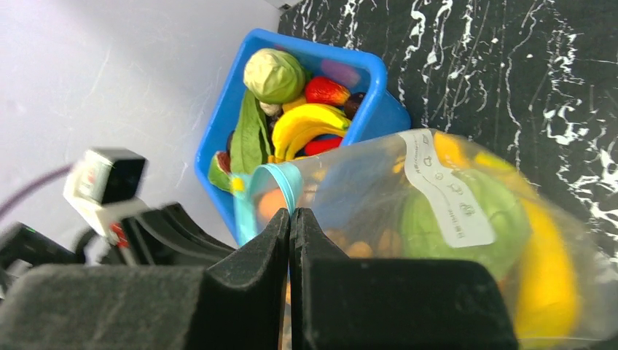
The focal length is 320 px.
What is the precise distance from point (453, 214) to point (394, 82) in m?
0.316

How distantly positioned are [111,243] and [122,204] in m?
0.043

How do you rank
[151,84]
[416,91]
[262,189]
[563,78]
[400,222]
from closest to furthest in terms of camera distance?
[262,189], [400,222], [563,78], [416,91], [151,84]

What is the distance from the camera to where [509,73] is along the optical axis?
0.355 metres

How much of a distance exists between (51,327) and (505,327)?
4.4 cm

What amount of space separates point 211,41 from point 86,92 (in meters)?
0.275

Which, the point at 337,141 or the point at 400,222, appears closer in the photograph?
the point at 400,222

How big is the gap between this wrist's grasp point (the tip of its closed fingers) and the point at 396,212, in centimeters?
8.3

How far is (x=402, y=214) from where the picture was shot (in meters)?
0.203

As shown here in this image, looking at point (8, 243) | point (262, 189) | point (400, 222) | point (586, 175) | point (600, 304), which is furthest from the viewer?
point (586, 175)

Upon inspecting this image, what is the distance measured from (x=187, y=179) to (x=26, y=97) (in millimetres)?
287

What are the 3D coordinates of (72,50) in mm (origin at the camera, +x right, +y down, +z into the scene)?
(-405, -218, 534)

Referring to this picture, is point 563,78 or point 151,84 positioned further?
point 151,84

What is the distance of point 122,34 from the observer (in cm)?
58.2

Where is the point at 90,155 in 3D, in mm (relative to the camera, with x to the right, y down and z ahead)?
(-178, -18, 254)

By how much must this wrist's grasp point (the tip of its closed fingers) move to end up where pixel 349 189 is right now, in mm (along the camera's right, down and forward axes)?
(32, -11, 38)

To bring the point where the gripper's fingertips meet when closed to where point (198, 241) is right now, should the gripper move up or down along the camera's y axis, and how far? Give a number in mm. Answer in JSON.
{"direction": "down", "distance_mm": 36}

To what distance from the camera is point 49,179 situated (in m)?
0.516

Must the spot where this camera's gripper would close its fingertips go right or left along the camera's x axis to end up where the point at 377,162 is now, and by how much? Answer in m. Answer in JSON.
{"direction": "right", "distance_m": 0.054}

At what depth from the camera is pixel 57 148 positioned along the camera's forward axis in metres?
0.523

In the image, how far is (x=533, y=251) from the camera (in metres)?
0.228

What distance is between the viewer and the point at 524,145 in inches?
12.95

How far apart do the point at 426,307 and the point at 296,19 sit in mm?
794

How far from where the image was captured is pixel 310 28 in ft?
2.210

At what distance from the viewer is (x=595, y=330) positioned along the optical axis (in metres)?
0.250

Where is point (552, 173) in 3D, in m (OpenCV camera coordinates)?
(0.238, -0.004, 0.305)

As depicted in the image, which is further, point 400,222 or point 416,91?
point 416,91
